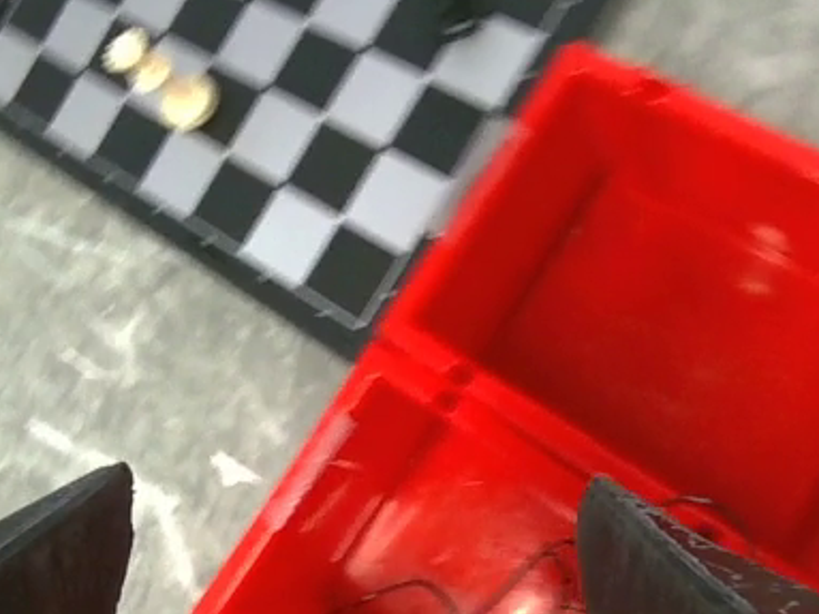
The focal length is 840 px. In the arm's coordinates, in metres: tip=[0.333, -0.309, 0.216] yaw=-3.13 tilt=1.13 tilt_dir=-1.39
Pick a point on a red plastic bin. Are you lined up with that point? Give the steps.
Red plastic bin: pixel (743, 321)
Where the gripper would land if it went straight down: (546, 542)
Gap right in the image ≈ 0.077 m
Gap up in the image ≈ 0.082 m
Image right, in the arm's axes = (cos(yaw), sin(yaw)) = (cos(-3.13), sin(-3.13)) = (-1.000, -0.012)
Image up, in the arm's axes = (-sin(yaw), cos(yaw)) = (0.012, -1.000)
Move = gap right · image right + gap up · image up = 0.077 · (-1.000, -0.012) + 0.082 · (0.012, -1.000) = (-0.076, -0.083) m
New position = tip + move = (0.333, -0.309) + (-0.076, -0.083) = (0.257, -0.392) m
Length of the move = √((-0.076)² + (-0.083)²) = 0.113 m
Lined up (within 0.02 m)? 0.113 ≥ 0.02, so no
